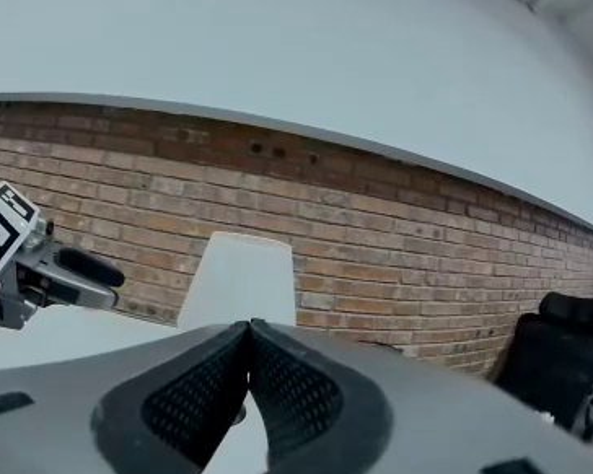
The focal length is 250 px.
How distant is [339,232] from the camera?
0.824 m

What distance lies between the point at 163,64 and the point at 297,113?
41.4cm

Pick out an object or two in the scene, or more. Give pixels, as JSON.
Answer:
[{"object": "shade", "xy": [241, 279]}]

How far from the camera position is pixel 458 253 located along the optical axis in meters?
0.949

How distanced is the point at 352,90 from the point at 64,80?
90.1cm

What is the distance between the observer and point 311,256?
0.810m

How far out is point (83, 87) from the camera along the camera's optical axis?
18.51 inches

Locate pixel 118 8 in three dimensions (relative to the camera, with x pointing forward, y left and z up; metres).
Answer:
(0.449, 0.553, 0.722)

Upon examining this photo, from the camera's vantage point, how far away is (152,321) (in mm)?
716

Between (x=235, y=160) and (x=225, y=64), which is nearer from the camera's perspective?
(x=225, y=64)

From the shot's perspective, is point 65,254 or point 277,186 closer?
point 65,254

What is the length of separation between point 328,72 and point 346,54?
0.099 meters

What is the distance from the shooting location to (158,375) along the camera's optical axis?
6.3cm

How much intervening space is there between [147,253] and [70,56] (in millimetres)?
701

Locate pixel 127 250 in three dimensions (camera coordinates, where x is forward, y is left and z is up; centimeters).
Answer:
(67.6, 53.0, -5.7)

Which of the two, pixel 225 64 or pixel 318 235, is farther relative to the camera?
pixel 318 235

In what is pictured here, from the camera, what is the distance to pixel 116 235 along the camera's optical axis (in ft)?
2.175

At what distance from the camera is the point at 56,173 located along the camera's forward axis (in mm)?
587
